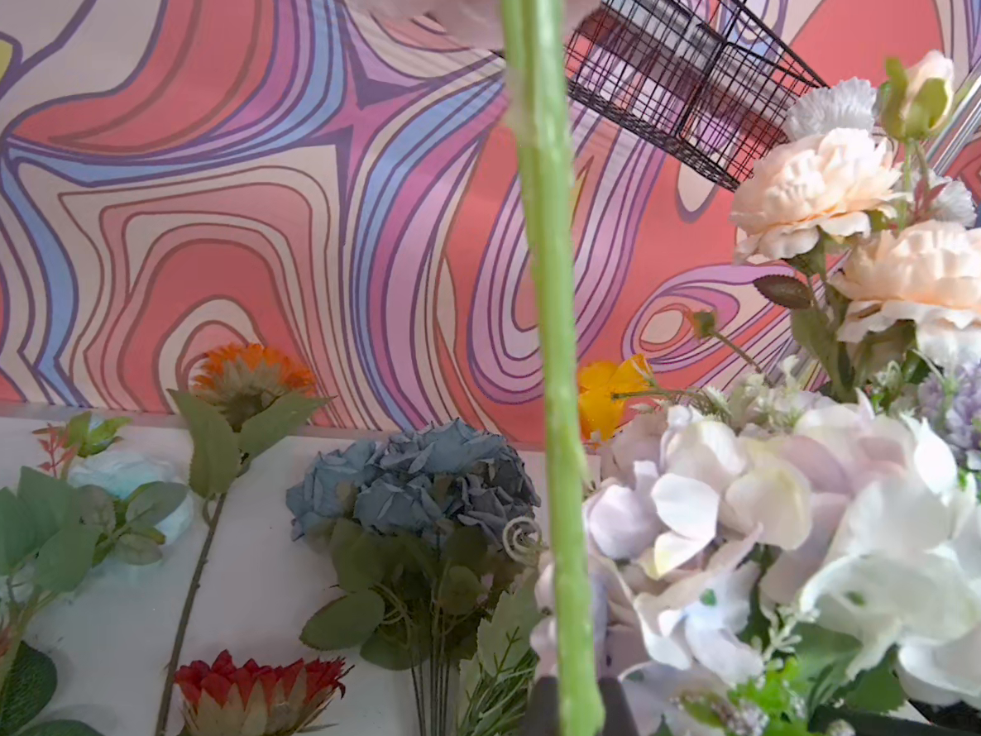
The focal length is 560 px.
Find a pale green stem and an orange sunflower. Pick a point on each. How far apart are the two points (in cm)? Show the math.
Pale green stem: pixel (527, 31), depth ≈ 6.0 cm
Orange sunflower: pixel (246, 376), depth ≈ 49.4 cm
Offset in the image plane ≈ 28.7 cm
Depth offset = 49.4 − 6.0 = 43.4 cm
Total distance = √(offset in the image plane² + depth offset²) = √(28.7² + 43.4²) = 52.0 cm
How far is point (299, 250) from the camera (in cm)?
49.5
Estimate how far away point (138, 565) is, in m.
0.380
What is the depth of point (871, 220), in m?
0.205
